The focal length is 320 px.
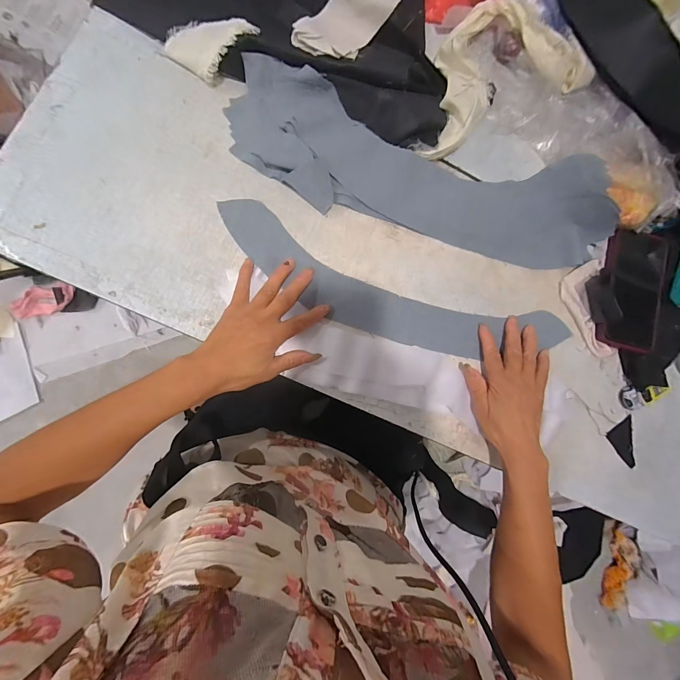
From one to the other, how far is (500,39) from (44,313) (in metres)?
0.974

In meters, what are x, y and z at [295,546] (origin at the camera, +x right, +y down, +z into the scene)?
(-0.031, 0.142, 0.221)

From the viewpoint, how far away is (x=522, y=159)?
0.445m

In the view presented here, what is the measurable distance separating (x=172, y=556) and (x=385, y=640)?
13.4 cm

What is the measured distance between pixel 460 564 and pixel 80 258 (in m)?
0.936

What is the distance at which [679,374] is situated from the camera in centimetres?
46.1

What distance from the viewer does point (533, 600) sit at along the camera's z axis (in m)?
0.320

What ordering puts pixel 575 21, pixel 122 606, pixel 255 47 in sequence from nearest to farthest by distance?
pixel 122 606, pixel 255 47, pixel 575 21

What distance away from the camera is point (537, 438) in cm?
36.9

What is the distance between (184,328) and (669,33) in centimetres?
65.4

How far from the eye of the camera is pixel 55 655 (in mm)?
140

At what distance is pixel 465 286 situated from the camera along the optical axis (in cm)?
42.3

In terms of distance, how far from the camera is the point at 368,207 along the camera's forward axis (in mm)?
399

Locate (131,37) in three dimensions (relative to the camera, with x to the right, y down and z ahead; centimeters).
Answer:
(-23.8, -34.6, 36.8)

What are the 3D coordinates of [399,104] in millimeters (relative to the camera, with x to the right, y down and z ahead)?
(68, -270, 370)

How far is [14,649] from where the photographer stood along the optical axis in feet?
0.433

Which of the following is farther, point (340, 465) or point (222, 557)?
point (340, 465)

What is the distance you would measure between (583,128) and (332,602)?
58.6 centimetres

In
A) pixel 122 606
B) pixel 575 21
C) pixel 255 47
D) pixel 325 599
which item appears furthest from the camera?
pixel 575 21

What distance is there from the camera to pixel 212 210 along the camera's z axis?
1.224 feet

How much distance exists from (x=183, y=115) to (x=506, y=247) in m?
0.430

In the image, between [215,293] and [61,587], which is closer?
[61,587]

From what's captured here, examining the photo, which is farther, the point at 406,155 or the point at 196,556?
the point at 406,155
